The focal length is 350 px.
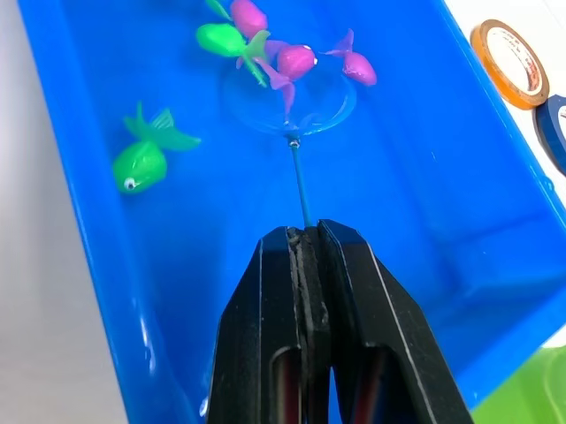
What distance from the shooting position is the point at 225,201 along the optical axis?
0.174 m

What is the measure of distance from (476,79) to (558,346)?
0.146 m

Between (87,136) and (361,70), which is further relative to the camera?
(361,70)

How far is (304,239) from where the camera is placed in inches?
3.36

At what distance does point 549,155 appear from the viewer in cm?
38.9

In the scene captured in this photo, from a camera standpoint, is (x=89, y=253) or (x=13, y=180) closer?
(x=89, y=253)

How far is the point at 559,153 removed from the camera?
38.2 cm

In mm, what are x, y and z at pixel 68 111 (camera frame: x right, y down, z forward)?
(-60, -28, 96)

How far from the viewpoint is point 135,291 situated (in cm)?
9.0

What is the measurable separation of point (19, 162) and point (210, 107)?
0.095m

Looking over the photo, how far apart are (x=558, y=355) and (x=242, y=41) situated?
22.7cm

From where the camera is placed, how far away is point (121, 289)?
0.288 feet

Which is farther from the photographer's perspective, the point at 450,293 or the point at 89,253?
the point at 450,293

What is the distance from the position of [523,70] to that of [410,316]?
1.604 feet

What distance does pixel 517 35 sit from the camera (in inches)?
17.02

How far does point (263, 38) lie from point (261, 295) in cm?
16.9

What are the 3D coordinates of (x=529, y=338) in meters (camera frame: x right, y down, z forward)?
(0.113, 0.059, 0.155)

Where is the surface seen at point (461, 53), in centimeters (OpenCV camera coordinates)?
(10.0, -8.8, 19.1)

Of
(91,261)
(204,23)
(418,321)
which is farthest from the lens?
(204,23)

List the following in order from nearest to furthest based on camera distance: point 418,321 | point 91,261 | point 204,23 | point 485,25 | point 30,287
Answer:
point 418,321, point 91,261, point 30,287, point 204,23, point 485,25

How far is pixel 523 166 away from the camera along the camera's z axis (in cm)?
18.8

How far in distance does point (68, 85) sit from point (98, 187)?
0.108 feet

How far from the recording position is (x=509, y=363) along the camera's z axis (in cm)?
14.6
